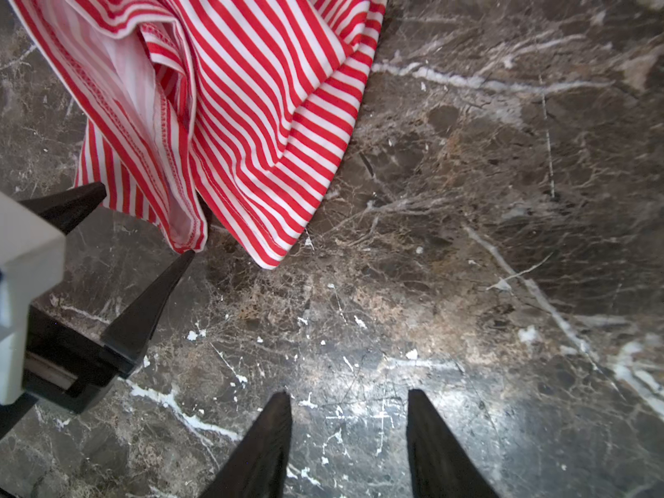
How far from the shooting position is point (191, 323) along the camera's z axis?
0.24m

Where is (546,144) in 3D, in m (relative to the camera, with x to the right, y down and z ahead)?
(0.108, -0.049, 0.133)

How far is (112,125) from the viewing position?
0.547 ft

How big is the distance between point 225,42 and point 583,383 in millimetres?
255

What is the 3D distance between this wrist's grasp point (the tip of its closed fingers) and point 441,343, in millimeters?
85

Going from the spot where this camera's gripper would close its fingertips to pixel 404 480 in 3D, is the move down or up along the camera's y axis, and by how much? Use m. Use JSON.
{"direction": "down", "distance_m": 0.082}

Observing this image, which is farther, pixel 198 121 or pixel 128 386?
pixel 128 386

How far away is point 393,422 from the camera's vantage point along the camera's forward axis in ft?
0.56

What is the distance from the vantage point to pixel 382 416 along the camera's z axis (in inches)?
6.78

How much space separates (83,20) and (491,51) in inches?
8.45

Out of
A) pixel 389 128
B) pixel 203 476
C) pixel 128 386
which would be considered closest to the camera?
pixel 389 128

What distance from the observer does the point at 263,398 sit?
20.9 centimetres

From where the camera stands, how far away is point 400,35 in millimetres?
162

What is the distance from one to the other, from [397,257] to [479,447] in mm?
108

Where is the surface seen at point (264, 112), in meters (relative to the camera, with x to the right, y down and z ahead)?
(-0.042, -0.080, 0.179)

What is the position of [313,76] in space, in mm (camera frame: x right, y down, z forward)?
(-10, -92, 159)

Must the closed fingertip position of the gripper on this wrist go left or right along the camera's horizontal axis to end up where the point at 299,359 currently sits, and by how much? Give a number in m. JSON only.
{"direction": "left", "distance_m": 0.027}

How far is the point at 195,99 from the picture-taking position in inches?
6.95

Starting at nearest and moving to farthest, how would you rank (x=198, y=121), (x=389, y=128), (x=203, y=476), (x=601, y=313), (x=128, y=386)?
(x=601, y=313), (x=389, y=128), (x=198, y=121), (x=203, y=476), (x=128, y=386)

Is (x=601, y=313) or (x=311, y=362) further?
(x=311, y=362)

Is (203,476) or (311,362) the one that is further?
(203,476)

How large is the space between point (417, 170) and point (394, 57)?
0.07m

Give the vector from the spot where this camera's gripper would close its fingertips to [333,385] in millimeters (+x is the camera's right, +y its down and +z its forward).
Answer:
(-3, 34, 91)

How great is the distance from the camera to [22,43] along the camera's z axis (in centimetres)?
33.2

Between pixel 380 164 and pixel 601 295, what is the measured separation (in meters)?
0.13

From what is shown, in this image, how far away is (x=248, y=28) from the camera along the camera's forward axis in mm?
159

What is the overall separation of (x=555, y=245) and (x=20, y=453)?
0.58m
